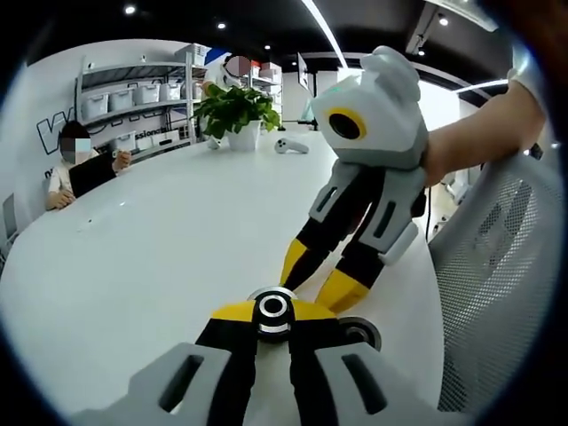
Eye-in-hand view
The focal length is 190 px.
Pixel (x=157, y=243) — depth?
211mm
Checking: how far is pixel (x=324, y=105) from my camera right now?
108mm
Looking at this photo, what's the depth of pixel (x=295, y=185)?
377mm
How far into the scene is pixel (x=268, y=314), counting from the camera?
116mm
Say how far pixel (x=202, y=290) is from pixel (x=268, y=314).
74mm
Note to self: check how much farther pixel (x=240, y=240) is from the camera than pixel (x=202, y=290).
69mm
